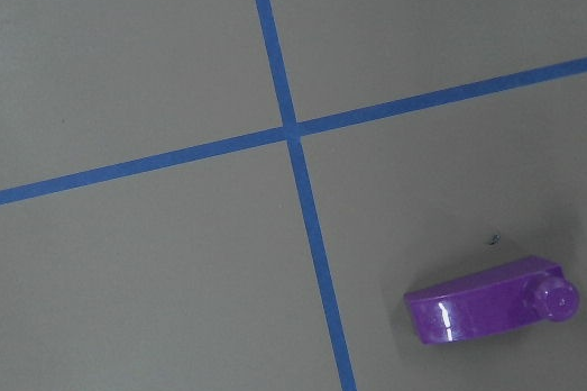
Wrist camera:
Query: How wide must the gripper open to fit around the purple block located at 492,300?
A) 0.070 meters B) 0.044 meters C) 0.028 meters
Result: B) 0.044 meters
Query: Give me a length estimate for the purple block located at 492,300.
A) 0.313 meters B) 0.101 meters C) 0.057 meters D) 0.178 meters
Result: B) 0.101 meters
Query: Checking: how far is the purple block located at 492,300 from my camera right now?
A) 0.520 meters B) 0.338 meters C) 0.219 meters D) 0.142 meters
Result: B) 0.338 meters
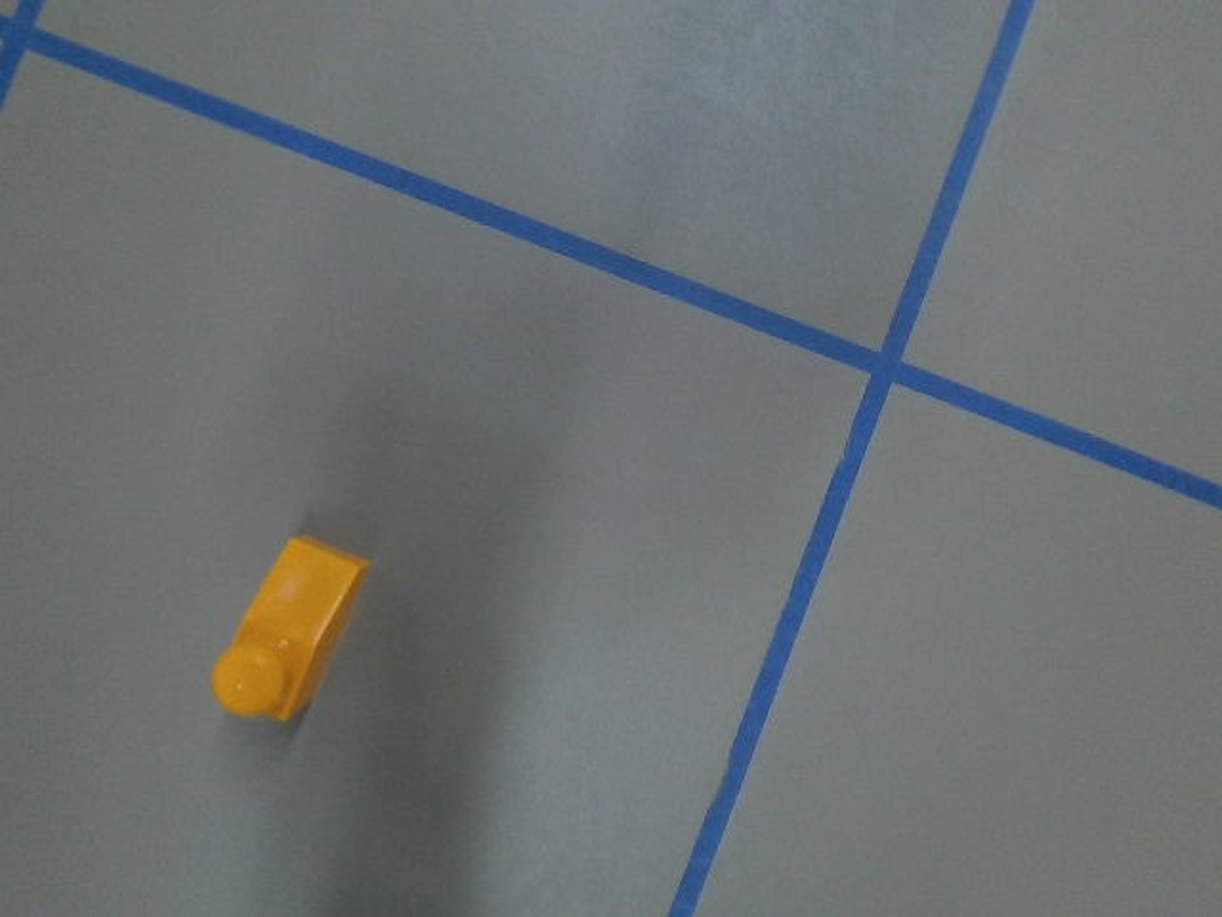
Query: How wide must the gripper open to fit around the orange block located at 289,627?
A) 0.128 meters B) 0.069 meters C) 0.037 meters
Result: C) 0.037 meters
Query: Give me a length estimate for the orange block located at 289,627.
A) 0.241 meters B) 0.071 meters C) 0.131 meters
Result: B) 0.071 meters
Query: Checking: how far is the orange block located at 289,627 from my camera right now?
A) 0.355 meters B) 0.554 meters C) 0.227 meters D) 0.145 meters
Result: A) 0.355 meters
